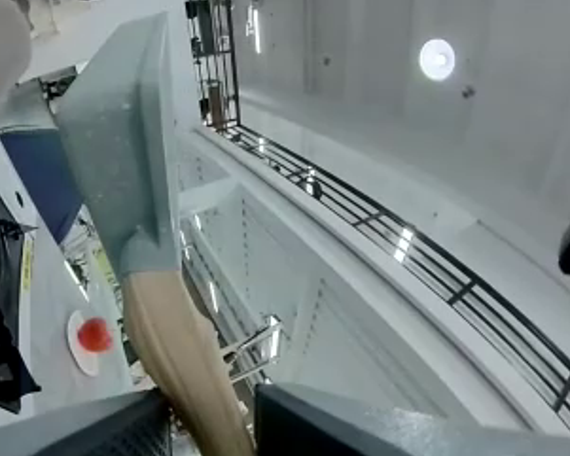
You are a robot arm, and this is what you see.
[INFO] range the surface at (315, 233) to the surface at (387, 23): 3.59 m.
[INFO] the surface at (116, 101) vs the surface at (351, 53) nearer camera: The surface at (116, 101).
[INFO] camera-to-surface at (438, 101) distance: 3.88 m.
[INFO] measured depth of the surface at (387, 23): 3.89 m.
